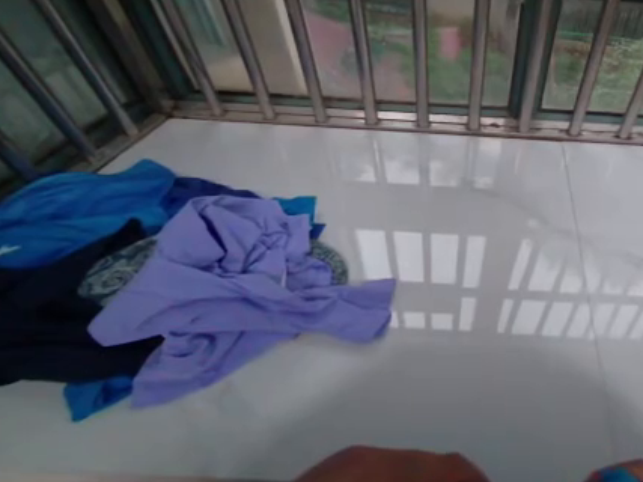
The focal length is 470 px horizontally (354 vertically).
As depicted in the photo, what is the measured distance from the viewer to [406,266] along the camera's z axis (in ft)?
4.867

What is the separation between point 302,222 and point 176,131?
0.476 meters

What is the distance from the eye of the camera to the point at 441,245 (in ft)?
4.439

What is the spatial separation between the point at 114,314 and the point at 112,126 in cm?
61.5

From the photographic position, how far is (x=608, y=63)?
3.669m

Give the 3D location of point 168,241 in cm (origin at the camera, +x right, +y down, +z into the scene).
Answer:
(-14.9, -0.6, 59.2)

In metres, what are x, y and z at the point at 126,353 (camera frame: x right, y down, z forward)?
(-0.173, 0.135, 0.606)

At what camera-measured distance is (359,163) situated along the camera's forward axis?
1.042m

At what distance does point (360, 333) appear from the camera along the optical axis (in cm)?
59.8

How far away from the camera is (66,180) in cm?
80.3

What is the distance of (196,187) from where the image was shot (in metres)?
0.822

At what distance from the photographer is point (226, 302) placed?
1.930 feet

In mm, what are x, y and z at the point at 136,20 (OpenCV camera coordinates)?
(-321, -508, 885)

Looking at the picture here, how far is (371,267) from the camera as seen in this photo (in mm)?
1504

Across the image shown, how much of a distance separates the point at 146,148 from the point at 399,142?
47.5 centimetres
